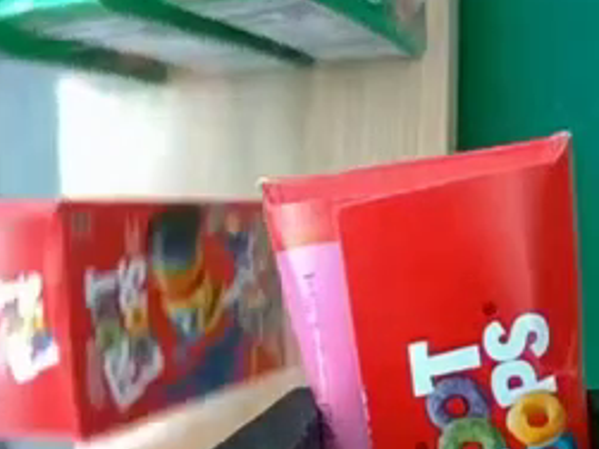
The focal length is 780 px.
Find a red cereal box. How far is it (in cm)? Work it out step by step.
Location: (428, 244)
Opposite edges: (327, 445), (585, 410)
Size in the image = √((585 − 327)² + (445 − 410)²) = 260 px
Physical size ≈ 3.2 cm
Distance from the camera = focal length × physical size / size in the image = 780 × 3.2 / 260 = 9.6 cm
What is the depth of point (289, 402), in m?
0.100
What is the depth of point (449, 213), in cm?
9.2
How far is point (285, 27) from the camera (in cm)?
23.9
